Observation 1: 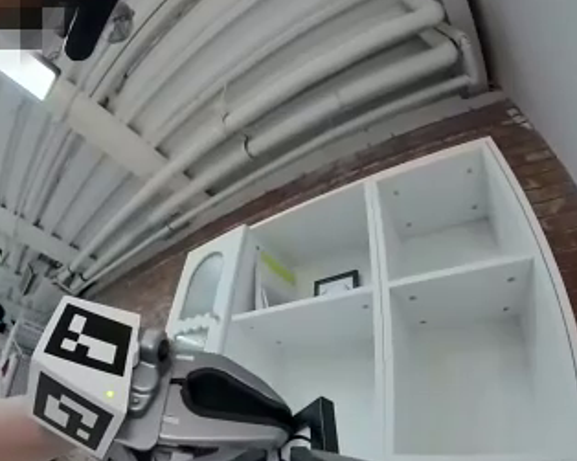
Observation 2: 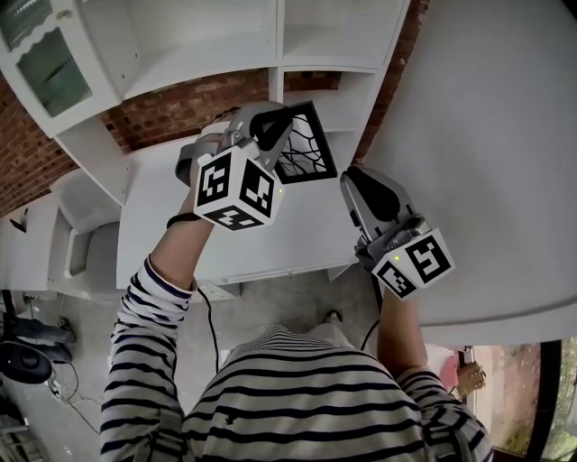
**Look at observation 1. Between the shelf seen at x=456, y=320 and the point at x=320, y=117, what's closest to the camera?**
the shelf seen at x=456, y=320

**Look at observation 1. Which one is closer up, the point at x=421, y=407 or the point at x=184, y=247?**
the point at x=421, y=407

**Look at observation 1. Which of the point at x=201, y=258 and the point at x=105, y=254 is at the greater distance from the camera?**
the point at x=105, y=254

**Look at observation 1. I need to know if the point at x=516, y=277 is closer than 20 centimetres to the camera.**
no

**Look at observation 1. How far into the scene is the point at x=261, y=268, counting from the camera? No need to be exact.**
~84 centimetres

